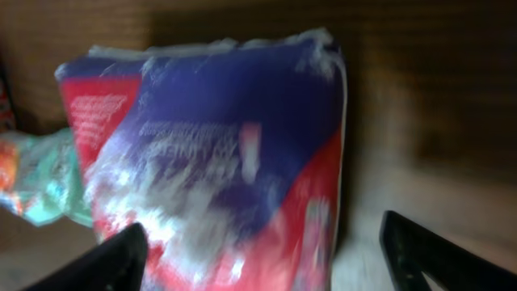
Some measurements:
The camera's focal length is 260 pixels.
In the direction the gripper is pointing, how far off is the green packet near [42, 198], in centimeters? 8.7 centimeters.
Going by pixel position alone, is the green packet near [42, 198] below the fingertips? No.
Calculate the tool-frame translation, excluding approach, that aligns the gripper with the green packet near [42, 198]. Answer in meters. 0.161 meters left and 0.046 meters down.
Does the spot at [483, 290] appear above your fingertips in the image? No.
